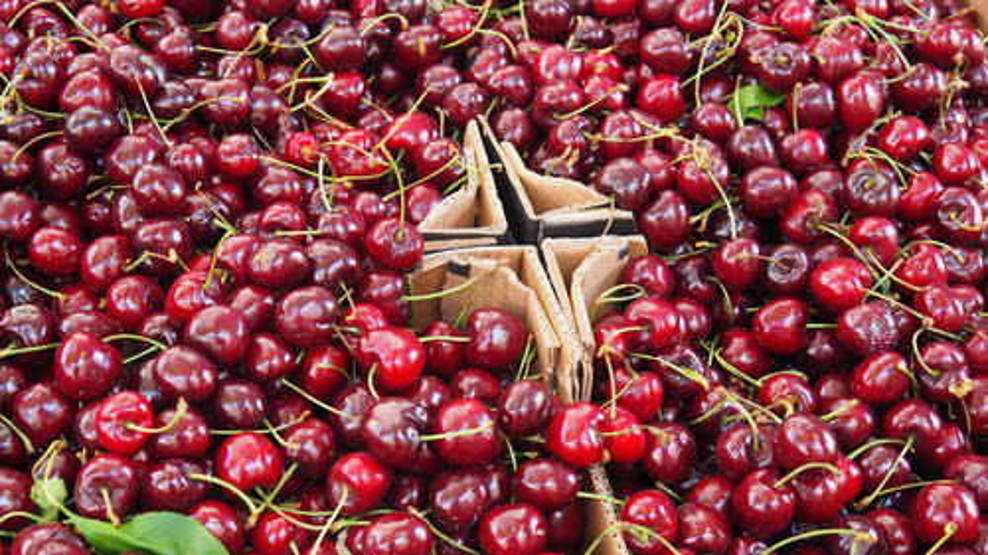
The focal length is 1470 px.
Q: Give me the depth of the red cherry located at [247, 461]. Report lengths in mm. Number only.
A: 511
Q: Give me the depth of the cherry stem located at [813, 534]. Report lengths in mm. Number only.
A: 506
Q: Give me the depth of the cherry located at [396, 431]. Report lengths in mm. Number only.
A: 508
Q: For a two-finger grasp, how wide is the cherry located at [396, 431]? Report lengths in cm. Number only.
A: 2.5
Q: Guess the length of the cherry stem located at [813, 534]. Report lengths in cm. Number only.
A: 3.8
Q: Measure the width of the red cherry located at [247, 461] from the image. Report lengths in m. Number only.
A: 0.024
